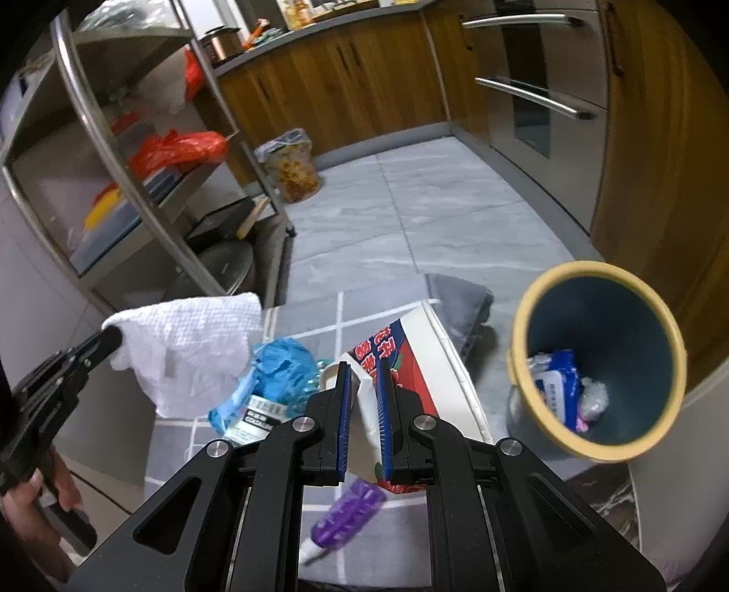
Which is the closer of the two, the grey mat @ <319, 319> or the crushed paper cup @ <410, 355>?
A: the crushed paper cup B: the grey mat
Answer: A: the crushed paper cup
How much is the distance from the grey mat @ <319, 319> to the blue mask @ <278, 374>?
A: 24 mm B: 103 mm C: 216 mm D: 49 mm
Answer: B: 103 mm
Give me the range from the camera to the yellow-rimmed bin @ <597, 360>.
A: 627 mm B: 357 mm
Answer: B: 357 mm
